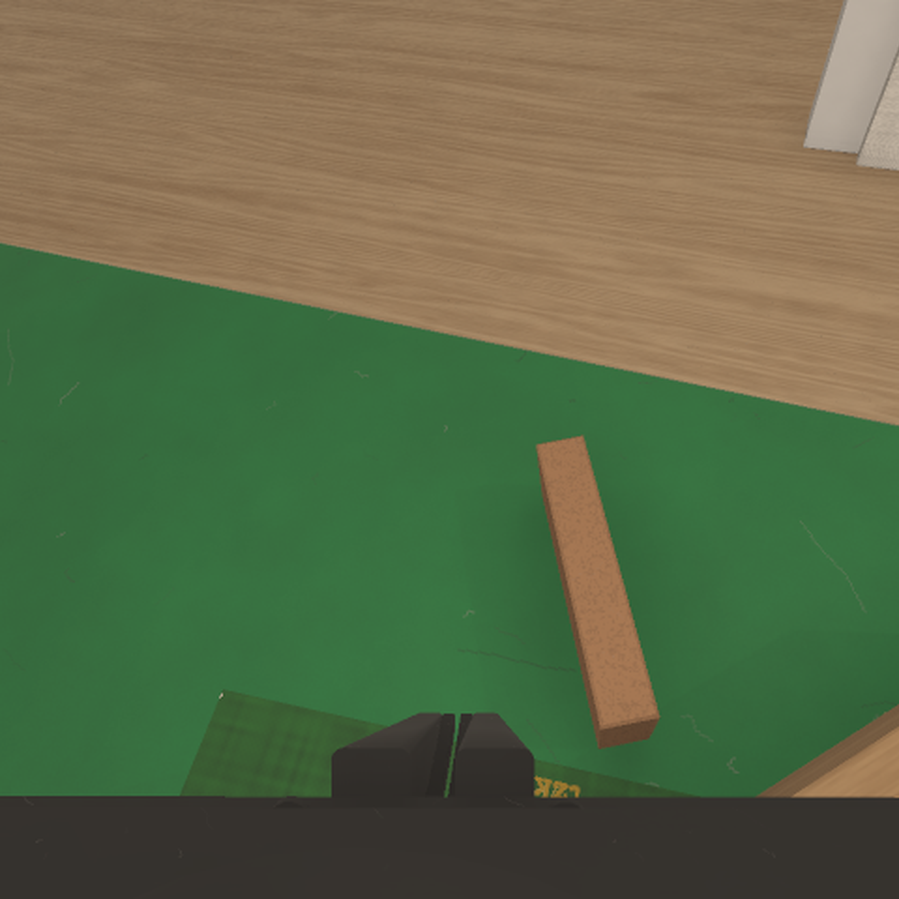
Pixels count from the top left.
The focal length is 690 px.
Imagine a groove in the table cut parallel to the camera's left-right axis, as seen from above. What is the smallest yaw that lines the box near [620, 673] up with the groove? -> 83 deg
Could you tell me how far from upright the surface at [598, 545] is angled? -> 89 deg
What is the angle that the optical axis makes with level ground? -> 57 deg
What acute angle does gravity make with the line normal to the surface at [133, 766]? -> 0 deg
